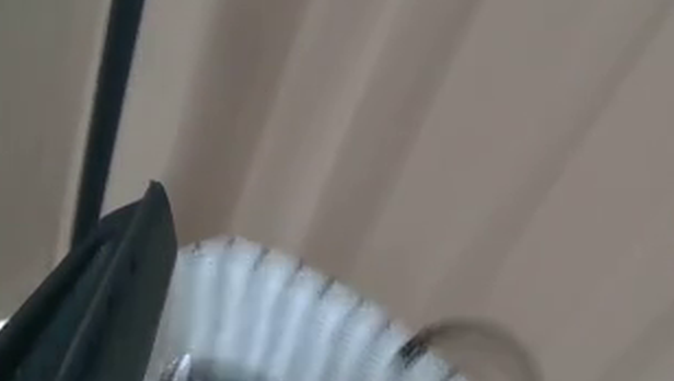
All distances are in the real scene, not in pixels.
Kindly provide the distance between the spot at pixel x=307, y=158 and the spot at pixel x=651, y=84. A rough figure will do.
16 in
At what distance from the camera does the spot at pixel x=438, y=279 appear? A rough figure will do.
38 in
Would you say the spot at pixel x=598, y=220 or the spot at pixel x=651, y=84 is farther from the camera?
the spot at pixel x=598, y=220
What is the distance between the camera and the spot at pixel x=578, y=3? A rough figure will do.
29 in
